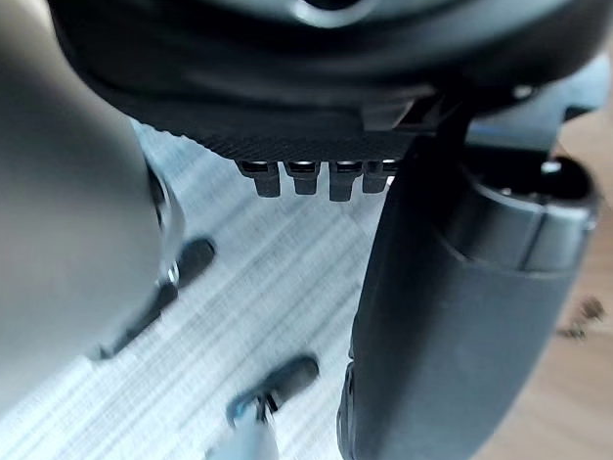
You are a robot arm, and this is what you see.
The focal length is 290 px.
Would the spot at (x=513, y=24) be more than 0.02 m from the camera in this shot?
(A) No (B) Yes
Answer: (B)
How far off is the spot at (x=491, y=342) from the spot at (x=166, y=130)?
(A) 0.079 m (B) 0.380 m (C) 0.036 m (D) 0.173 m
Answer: (A)
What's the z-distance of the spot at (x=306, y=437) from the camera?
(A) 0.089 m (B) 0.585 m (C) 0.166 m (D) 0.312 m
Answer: (B)
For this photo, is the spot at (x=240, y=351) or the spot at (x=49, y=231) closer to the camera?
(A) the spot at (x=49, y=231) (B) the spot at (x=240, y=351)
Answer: (A)
